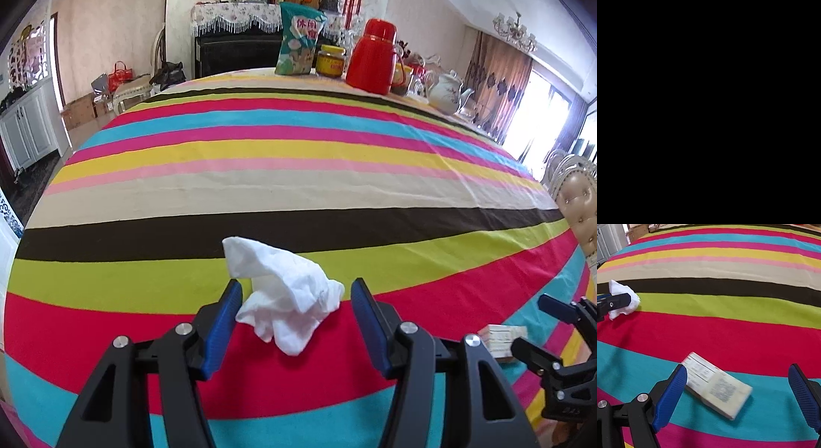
Camera distance of the tissue @ <634, 300>?
0.217 metres
Calculate the distance from the tissue @ <634, 300> to the small flat cream box @ <717, 385>.
0.179 metres
How much further from the camera does the small flat cream box @ <717, 385> appear to be than the spot at <658, 424>?
0.056 metres
Of the spot at <717, 258> and the spot at <645, 364>, which sits deeper in the scene?
The spot at <717, 258>
In terms of distance from the camera, does the spot at <760, 325> exceed the spot at <747, 279>? Write 1 for yes and 0 for no.
0
So how far away from us is the spot at <676, 316> in this picture?
0.204 metres
